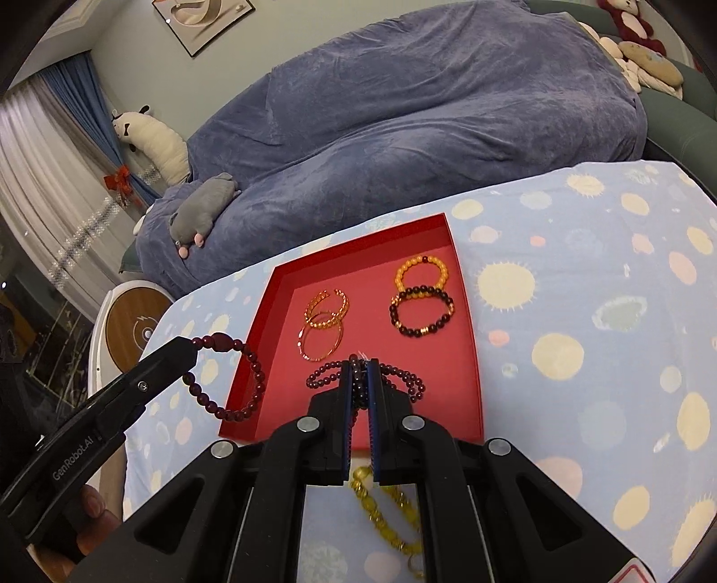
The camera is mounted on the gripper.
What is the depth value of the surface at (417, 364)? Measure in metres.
0.248 m
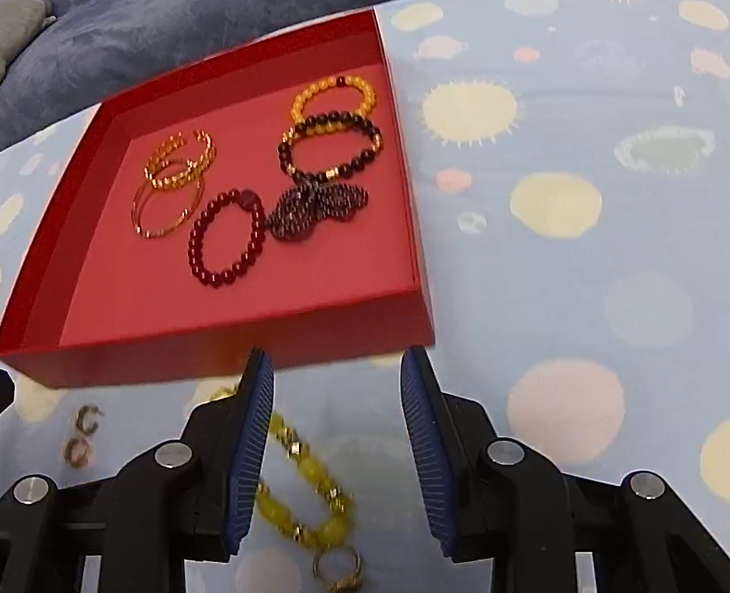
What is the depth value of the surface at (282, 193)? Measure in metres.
0.280 m
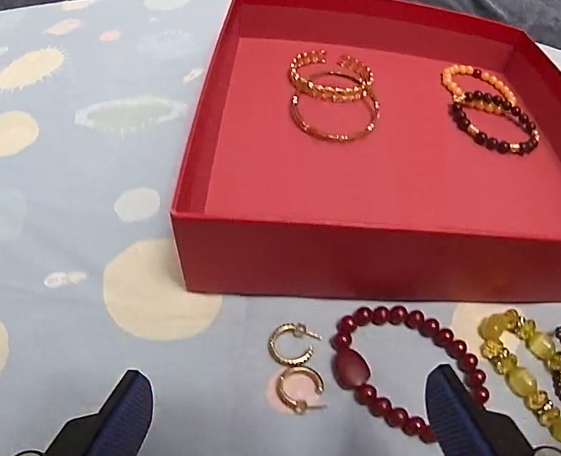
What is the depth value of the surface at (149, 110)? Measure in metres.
0.267 m
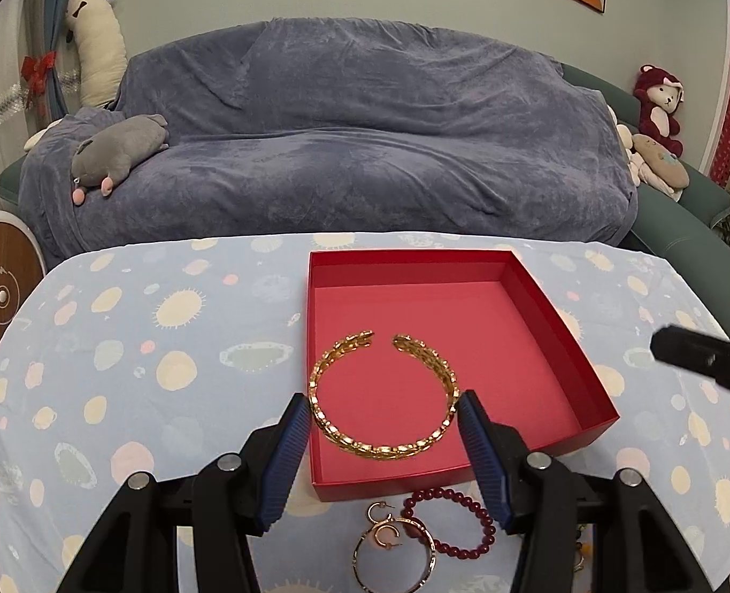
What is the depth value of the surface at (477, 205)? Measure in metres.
0.885 m
